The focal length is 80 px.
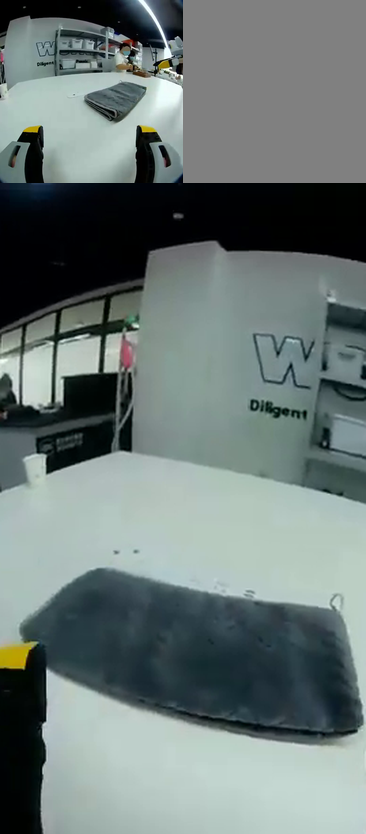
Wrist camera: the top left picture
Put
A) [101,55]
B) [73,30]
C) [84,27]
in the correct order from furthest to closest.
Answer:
[101,55] → [84,27] → [73,30]

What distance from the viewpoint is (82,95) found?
0.366m

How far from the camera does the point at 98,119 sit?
21.6 cm

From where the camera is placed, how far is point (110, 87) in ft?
1.291

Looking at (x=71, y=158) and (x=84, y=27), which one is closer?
(x=71, y=158)

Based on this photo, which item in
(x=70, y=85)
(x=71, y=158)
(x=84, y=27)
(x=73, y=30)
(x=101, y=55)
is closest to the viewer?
(x=71, y=158)

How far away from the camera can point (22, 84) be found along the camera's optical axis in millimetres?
538

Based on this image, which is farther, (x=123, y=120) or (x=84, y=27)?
(x=84, y=27)

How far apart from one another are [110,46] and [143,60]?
3.615 meters

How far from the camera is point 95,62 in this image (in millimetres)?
2561

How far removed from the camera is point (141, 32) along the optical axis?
8.754ft

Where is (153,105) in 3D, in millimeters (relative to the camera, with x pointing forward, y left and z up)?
(276, -277, -61)

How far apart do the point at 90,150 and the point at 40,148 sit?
9.7 cm

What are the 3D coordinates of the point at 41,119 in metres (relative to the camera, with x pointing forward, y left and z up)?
(0.192, 0.142, -0.083)

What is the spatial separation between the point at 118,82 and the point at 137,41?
542.7cm

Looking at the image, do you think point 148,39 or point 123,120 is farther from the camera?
point 148,39

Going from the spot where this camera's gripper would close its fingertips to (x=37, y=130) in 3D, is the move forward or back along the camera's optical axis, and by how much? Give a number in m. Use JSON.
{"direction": "back", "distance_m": 0.046}

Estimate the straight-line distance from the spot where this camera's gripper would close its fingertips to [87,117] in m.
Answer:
0.104

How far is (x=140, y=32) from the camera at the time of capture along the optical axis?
2.729 meters

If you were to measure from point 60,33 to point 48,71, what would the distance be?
1.218 meters

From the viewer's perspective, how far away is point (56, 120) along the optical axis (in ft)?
0.654

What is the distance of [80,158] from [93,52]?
2.866 m

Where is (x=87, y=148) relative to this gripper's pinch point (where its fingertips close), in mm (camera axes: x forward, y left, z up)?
(4, 0, -60)

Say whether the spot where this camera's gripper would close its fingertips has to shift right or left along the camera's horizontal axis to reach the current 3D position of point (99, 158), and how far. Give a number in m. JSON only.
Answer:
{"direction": "right", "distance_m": 0.022}

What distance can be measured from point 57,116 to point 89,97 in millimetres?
135

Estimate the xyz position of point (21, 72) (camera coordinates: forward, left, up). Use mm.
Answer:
(1642, 2026, 563)

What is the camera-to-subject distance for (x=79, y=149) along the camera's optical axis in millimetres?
124
